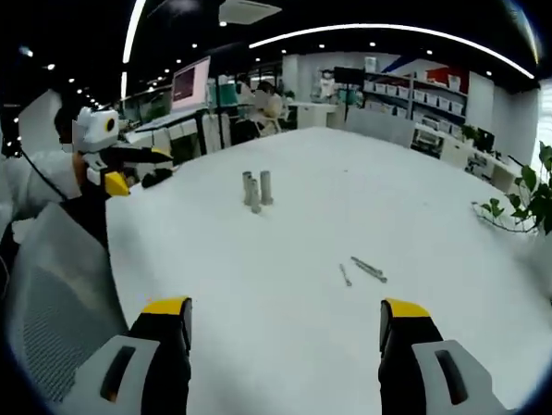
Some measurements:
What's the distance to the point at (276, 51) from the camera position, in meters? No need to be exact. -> Approx. 4.67 m.
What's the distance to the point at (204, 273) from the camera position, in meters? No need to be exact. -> Approx. 0.24 m.
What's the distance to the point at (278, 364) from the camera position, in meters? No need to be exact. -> Approx. 0.14 m.
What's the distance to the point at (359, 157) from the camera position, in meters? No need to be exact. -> Approx. 0.64 m.
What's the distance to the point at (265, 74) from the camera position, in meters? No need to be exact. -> Approx. 5.01 m.
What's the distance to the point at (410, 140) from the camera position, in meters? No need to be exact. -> Approx. 0.82 m.
